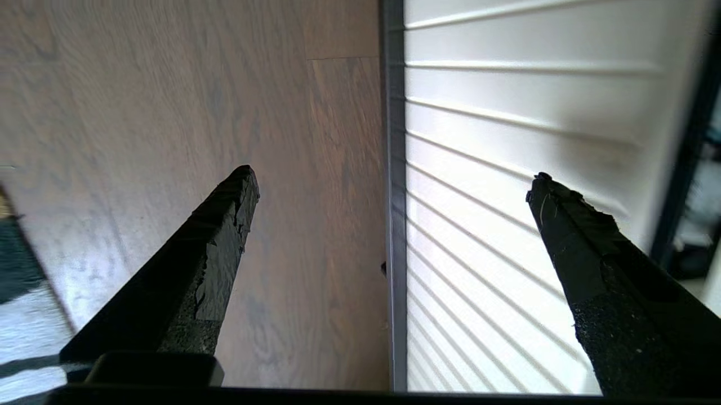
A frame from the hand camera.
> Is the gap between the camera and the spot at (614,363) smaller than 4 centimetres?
No.
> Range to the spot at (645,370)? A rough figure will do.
7 centimetres.
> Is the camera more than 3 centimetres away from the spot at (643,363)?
Yes.
